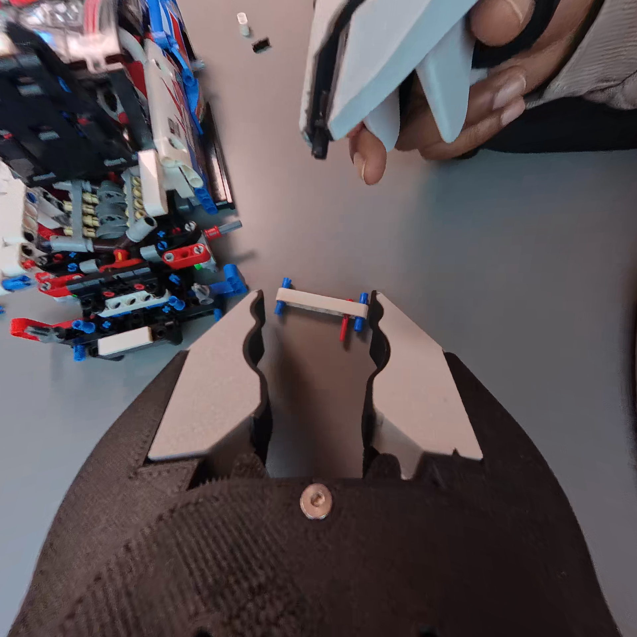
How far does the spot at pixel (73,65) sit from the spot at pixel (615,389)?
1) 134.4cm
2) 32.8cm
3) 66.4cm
2
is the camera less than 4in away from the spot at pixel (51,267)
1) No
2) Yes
1
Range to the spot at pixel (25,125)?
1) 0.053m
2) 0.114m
2
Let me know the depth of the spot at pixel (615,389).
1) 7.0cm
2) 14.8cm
2
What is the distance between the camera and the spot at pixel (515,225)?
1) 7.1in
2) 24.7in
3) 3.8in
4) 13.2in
1
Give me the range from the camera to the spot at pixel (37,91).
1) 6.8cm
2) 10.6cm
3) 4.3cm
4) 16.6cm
2
